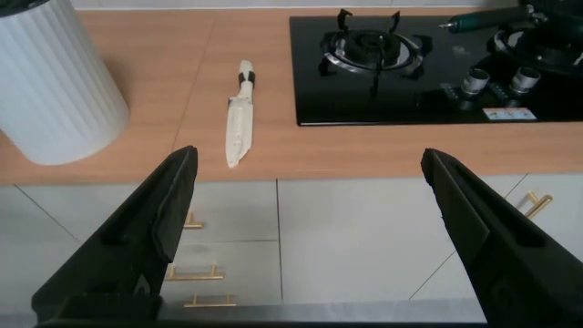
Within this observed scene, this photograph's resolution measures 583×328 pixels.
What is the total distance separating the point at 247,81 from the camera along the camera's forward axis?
550 millimetres

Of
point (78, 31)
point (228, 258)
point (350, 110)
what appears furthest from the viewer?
point (228, 258)

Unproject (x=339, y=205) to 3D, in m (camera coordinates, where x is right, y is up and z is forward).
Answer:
(0.095, -0.083, 0.572)

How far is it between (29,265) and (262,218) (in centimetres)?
63.4

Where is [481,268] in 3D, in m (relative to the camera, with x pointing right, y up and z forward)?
(0.057, -0.032, 0.088)

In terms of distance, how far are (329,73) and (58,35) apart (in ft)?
1.428

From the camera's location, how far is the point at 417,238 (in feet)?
2.280

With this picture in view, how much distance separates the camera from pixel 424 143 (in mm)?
481

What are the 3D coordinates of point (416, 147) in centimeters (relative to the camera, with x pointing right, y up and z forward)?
(20.4, 2.4, 47.8)

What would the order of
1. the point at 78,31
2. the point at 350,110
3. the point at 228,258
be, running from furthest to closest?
1. the point at 228,258
2. the point at 350,110
3. the point at 78,31

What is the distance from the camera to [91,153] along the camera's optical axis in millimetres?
446

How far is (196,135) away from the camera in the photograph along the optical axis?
479 millimetres

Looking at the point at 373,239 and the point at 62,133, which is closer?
the point at 62,133

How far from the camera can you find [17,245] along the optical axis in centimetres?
64.5

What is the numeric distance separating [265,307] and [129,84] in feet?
2.821

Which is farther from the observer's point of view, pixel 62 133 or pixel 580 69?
pixel 580 69

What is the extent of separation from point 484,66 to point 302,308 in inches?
36.34

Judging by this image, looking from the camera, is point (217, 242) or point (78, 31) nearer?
point (78, 31)

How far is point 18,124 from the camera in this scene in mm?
380

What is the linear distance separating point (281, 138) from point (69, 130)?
0.981 feet

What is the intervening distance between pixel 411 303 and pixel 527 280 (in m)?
1.162

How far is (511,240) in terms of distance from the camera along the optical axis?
7.8cm

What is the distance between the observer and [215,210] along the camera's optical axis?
57.2cm
